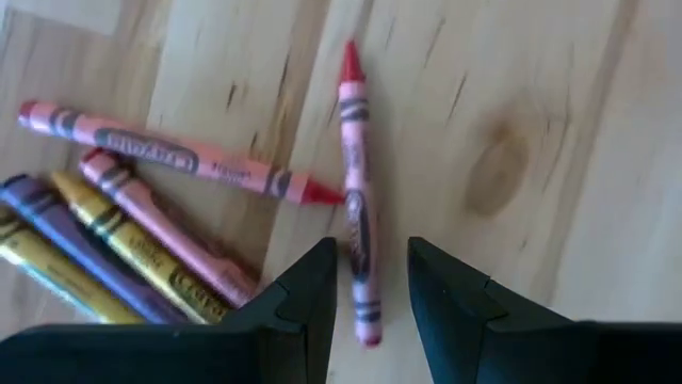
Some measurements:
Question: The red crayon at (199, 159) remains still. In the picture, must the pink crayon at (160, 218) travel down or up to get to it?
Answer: up

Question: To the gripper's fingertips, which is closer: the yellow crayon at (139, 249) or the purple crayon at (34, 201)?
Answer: yellow crayon

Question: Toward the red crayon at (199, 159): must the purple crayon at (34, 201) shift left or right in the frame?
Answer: right

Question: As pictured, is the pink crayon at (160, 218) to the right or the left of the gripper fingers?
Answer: left

